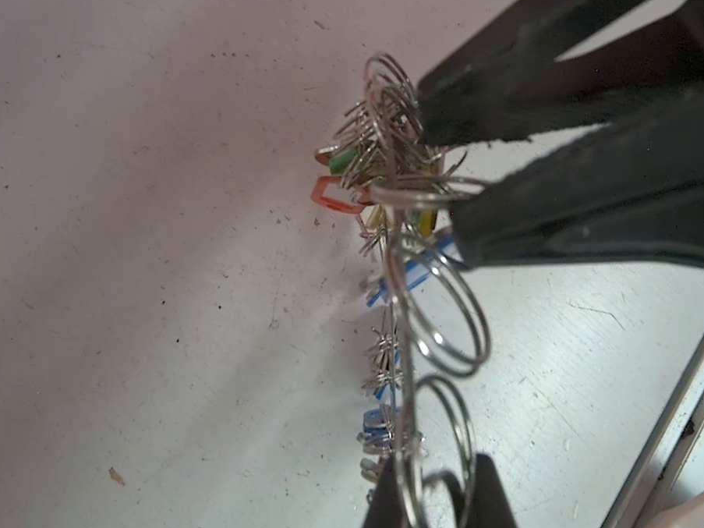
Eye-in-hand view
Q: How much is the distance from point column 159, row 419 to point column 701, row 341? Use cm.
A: 30.5
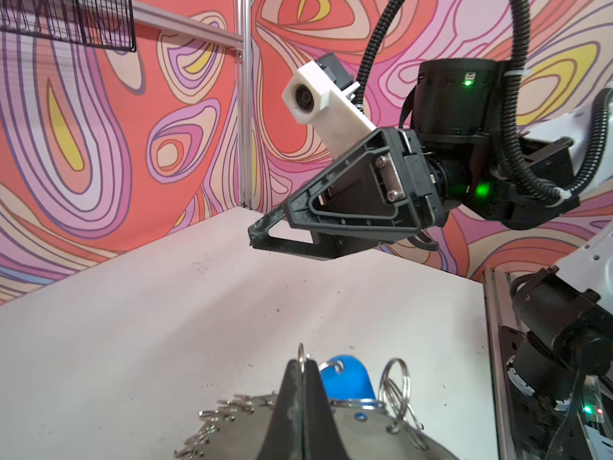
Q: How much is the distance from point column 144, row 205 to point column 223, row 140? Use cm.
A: 29.4
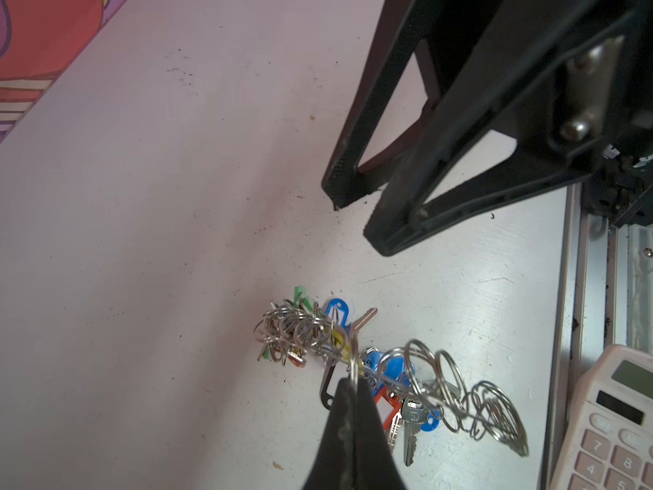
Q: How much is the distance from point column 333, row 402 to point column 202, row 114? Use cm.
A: 40.6
